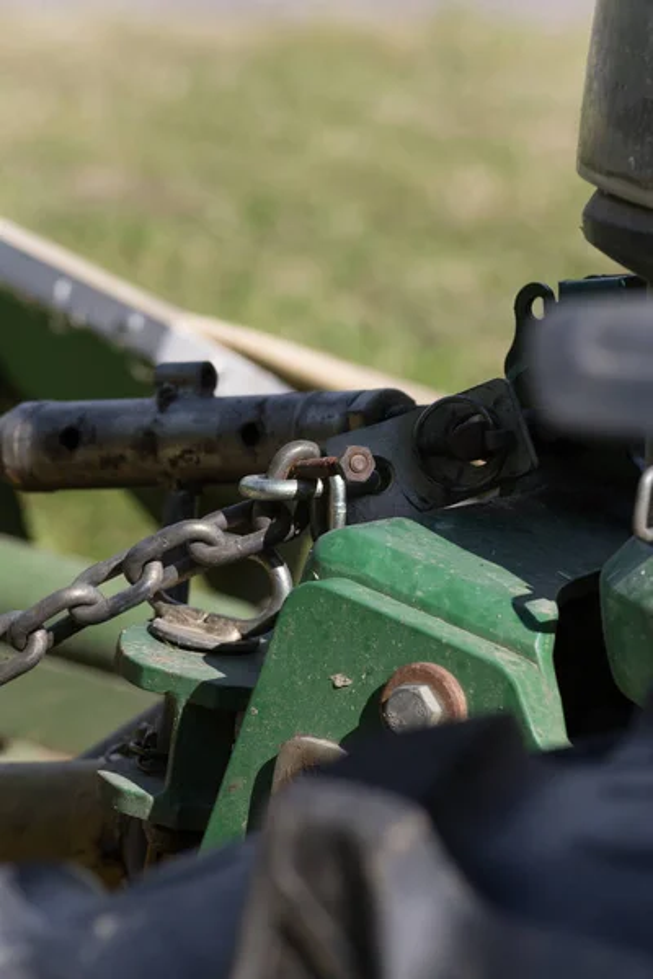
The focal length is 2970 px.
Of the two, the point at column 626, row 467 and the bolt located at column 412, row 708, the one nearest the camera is the bolt located at column 412, row 708.
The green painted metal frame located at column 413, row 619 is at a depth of 1.5 meters.
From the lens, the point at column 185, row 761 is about 1.7 meters away.
